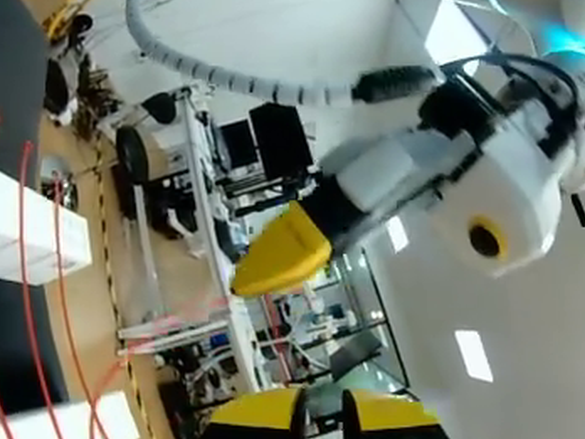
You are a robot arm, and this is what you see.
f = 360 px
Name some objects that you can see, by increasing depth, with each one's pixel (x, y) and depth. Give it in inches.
1. black monitor: [284, 150], 95.0 in
2. black monitor: [237, 142], 98.0 in

